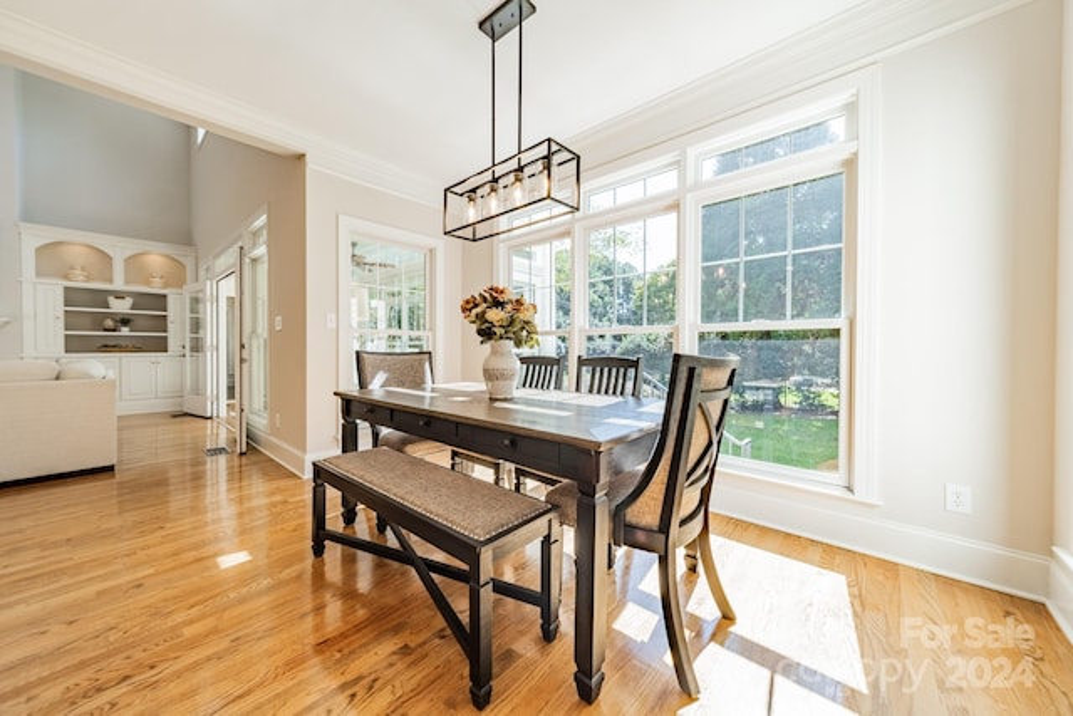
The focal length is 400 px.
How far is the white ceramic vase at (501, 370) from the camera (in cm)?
206.1
